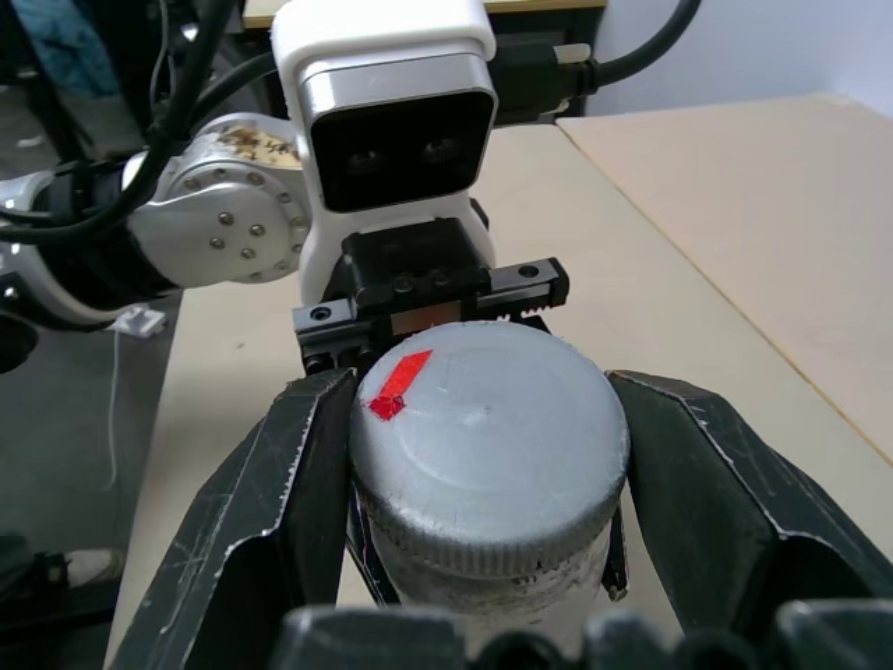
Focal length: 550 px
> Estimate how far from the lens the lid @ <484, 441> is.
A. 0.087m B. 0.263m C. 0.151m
A. 0.087m
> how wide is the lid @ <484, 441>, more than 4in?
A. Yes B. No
B. No
